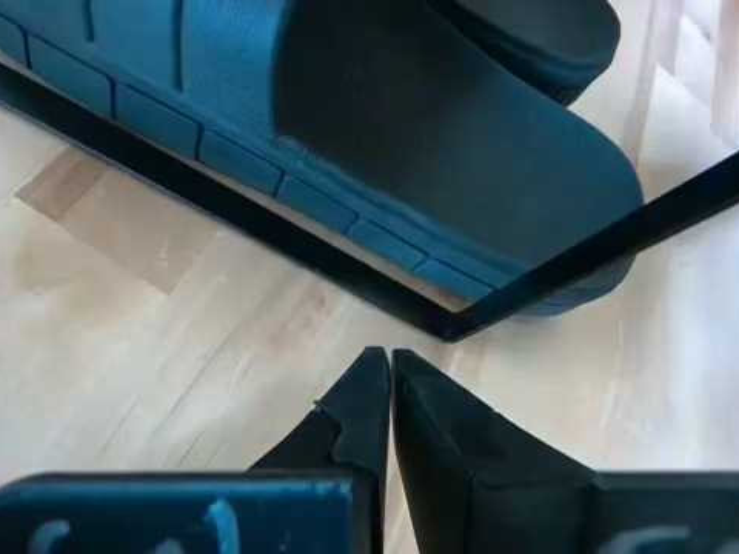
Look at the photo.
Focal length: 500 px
### Point to a frame bar.
(233,216)

